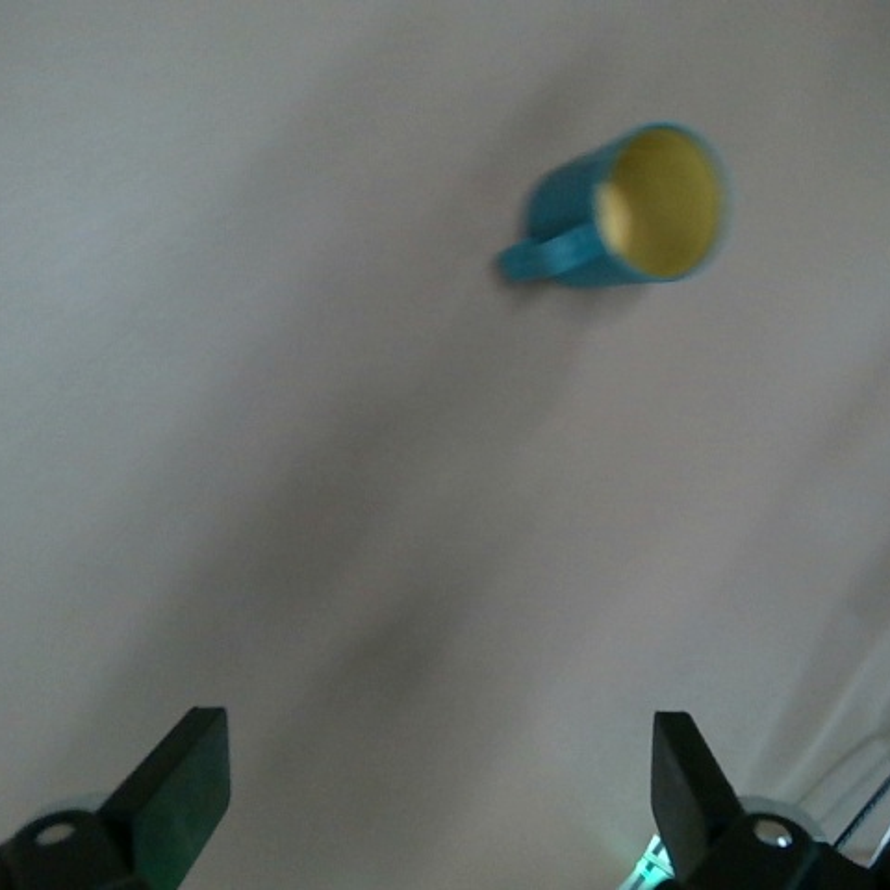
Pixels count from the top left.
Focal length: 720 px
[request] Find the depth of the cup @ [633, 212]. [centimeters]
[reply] I'd estimate 43.7cm.
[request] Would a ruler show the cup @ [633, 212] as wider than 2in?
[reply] Yep
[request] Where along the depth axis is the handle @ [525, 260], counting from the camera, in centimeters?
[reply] Its depth is about 41.0cm.
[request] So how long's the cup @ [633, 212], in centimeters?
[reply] Around 11.3cm long.
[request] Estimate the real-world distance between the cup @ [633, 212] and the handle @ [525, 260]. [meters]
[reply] 0.081m
